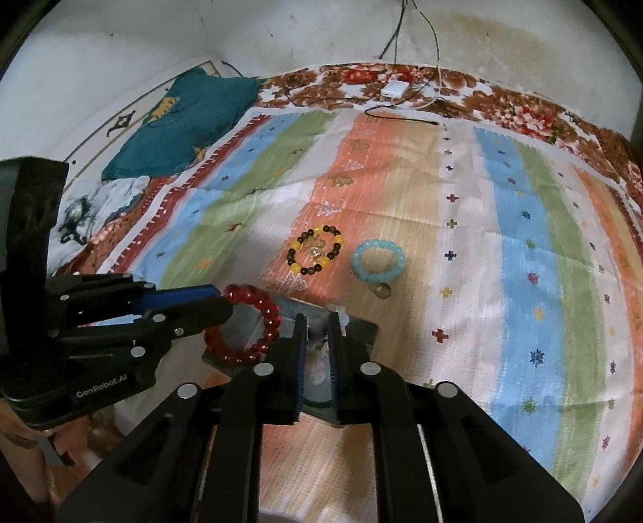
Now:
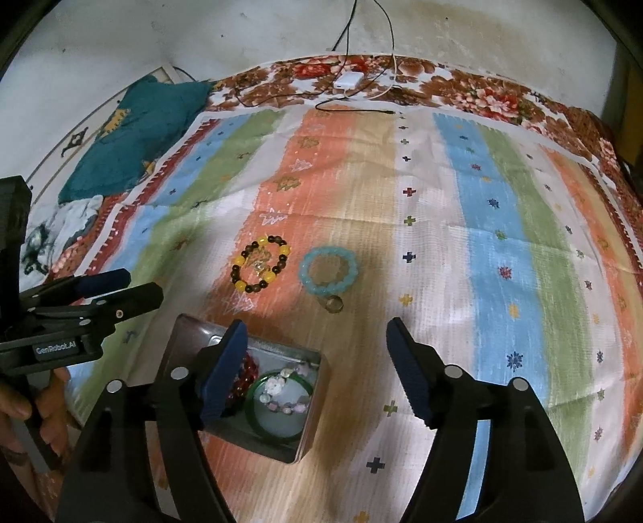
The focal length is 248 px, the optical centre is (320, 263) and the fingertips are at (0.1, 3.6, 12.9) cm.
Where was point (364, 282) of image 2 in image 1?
[410, 274]
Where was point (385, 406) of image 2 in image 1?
[424, 384]
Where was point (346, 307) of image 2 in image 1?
[393, 294]
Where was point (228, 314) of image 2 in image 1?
[283, 293]
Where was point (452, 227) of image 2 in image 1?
[489, 234]
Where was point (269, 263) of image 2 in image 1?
[324, 250]
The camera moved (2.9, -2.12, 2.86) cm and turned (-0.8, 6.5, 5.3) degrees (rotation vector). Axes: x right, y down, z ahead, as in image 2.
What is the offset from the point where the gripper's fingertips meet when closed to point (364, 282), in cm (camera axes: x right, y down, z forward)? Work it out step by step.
Same point in image 1: (410, 274)
Lens distortion: small
Without the rotation = (410, 274) rotated by (0.8, -6.5, -5.3) degrees = (380, 263)
Disparity in y = 263 - 282 = -19 px
Pixels from centre = 263 - 263 = 0 px
Depth = (focal length × move down - pixels from centre × move ahead) / disparity = (248 × (-2.12) - 0 × 2.86) / (-19) = (-525.76 - 0) / (-19) = -525.76 / (-19) = 27.7 cm
Right of the camera = (x - centre x) × depth / focal length = (364 - 320) × 27.7 / 248 = 4.9 cm
Down from the camera = (y - centre y) × depth / focal length = (282 - 263) × 27.7 / 248 = 2.1 cm
From the fingertips = (right, down, depth) - fingertips = (4.9, 2.1, 27.7) - (0.1, 3.6, 12.9) = (4.8, -1.5, 14.8) cm
Is that point where the fingertips would close? no
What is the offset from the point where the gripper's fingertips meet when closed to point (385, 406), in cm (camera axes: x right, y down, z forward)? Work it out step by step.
Same point in image 1: (424, 384)
Lens distortion: too large to triangulate
Estimated depth ≈ 19.4 cm
Right of the camera ≈ 5.9 cm
Down from the camera ≈ 13.1 cm
From the fingertips = (right, down, depth) - fingertips = (5.9, 13.1, 19.4) - (0.1, 3.6, 12.9) = (5.8, 9.5, 6.5) cm
Is that point where the fingertips would close? no
